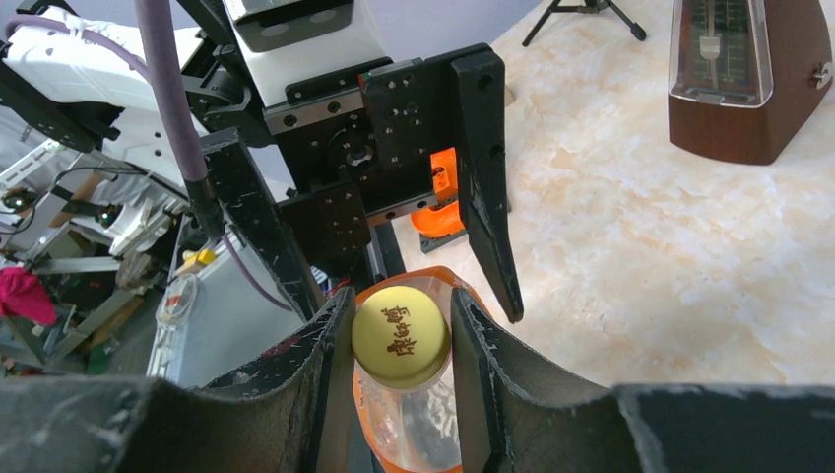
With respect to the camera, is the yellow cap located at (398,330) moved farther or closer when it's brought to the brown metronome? Farther
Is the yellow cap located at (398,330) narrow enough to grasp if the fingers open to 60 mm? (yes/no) Yes
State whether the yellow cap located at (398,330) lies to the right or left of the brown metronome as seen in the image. Left
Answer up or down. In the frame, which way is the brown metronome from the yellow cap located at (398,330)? Up
